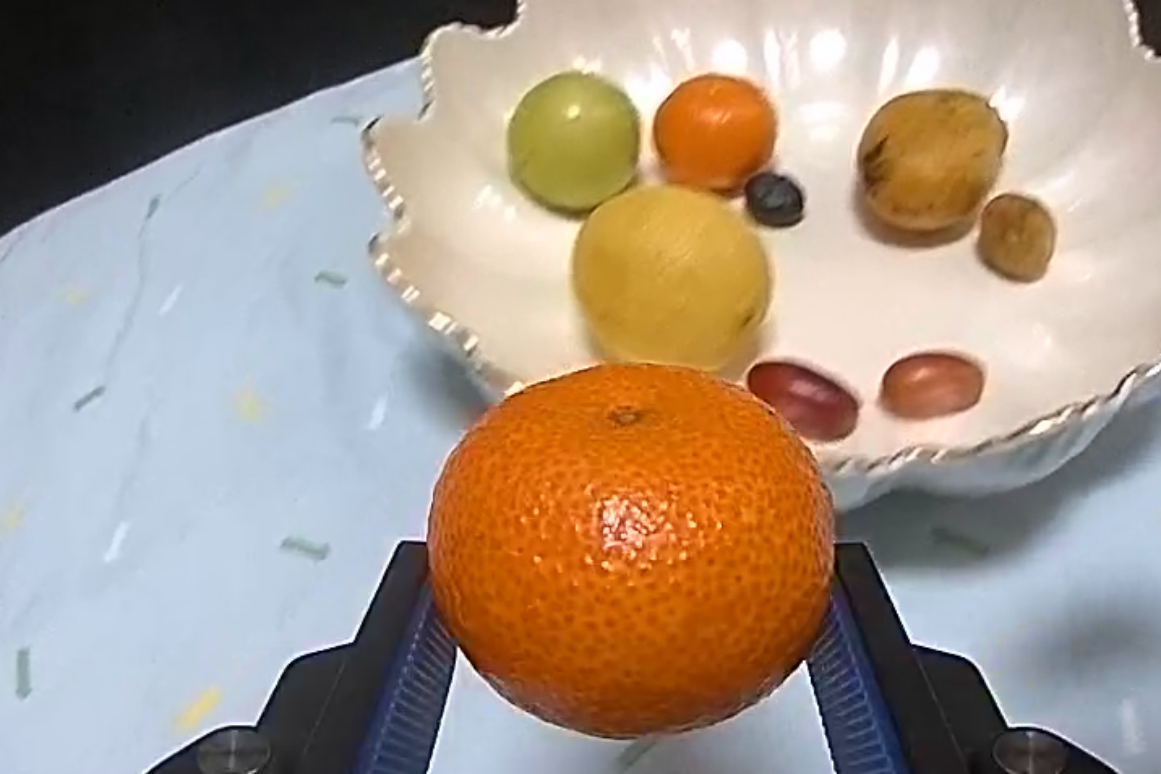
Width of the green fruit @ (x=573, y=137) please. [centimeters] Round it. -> Around 5 centimeters, I'd say.
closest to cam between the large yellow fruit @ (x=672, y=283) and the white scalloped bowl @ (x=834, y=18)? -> Pretty sure it's the large yellow fruit.
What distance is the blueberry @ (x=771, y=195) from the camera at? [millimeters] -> Somewhere near 344 millimeters.
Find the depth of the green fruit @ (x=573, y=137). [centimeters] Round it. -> Somewhere near 34 centimeters.
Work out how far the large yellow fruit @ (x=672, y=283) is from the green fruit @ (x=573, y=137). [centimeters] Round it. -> Around 9 centimeters.
